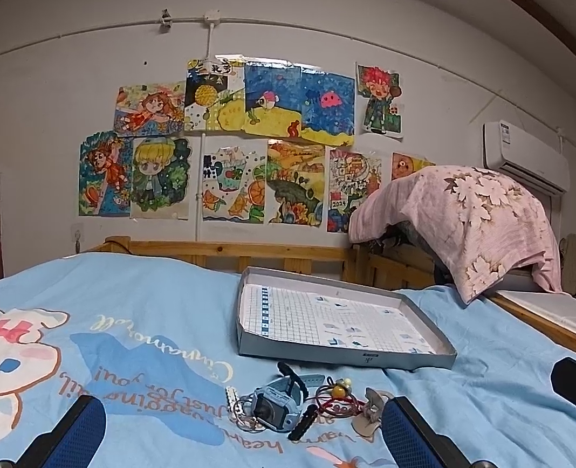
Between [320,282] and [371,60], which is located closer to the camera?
[320,282]

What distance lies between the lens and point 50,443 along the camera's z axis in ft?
0.182

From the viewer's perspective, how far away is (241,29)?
1340mm

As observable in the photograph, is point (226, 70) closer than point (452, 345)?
No

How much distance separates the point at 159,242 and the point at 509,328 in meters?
1.260

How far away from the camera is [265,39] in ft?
4.475

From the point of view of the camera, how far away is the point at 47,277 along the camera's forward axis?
44.5 cm

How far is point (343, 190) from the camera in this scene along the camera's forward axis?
1488mm

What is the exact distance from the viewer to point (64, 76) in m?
1.189

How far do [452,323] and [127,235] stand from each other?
123.3 centimetres

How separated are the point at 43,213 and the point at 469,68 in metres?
2.378

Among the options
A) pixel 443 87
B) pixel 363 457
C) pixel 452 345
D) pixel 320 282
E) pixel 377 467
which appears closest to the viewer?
pixel 377 467

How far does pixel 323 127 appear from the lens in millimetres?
1447

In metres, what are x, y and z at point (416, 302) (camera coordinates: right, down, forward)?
(0.285, 0.139, 0.685)

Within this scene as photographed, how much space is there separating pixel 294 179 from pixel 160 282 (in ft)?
3.345

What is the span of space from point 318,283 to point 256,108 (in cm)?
98.9

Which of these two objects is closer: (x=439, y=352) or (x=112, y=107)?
(x=439, y=352)

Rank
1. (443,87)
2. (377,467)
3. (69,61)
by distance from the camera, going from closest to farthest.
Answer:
(377,467)
(69,61)
(443,87)

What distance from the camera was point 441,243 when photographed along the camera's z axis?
2.691ft

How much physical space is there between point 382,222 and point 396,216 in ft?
0.394

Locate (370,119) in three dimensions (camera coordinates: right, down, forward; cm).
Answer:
(39.8, -55.5, 148.7)

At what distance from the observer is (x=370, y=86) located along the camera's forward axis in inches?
58.07

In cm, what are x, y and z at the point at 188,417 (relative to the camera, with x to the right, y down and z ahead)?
(-8.6, 16.0, 25.1)
